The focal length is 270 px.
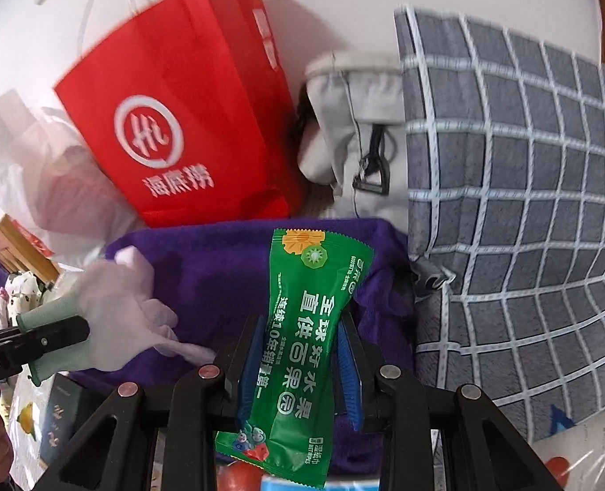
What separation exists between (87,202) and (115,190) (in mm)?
51

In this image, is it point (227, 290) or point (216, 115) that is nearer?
point (216, 115)

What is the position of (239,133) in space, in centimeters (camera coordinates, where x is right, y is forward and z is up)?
(-5.5, 22.0, 9.8)

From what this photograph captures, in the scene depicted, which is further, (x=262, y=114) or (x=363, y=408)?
(x=262, y=114)

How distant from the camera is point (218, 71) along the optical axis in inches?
6.90

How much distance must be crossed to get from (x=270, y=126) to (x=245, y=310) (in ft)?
0.58

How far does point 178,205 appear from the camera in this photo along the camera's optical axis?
299 millimetres

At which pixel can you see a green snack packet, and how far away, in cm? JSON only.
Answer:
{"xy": [310, 335], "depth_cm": 11.1}

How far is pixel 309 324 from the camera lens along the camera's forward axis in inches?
4.43

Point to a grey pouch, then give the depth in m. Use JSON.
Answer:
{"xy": [356, 128], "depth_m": 0.214}

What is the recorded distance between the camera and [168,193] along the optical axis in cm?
28.5

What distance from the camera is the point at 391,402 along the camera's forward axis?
0.218 feet

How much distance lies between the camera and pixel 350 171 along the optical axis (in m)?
0.24

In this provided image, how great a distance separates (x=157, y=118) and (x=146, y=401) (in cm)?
23.8

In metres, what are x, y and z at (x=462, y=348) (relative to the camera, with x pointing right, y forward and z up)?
(0.112, 0.158, -0.071)

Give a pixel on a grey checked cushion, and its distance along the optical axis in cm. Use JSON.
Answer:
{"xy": [515, 198], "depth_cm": 14.4}

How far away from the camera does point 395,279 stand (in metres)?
0.20

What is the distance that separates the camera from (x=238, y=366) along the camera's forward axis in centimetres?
8.3

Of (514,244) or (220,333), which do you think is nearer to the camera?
(514,244)

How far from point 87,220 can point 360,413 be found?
0.40m
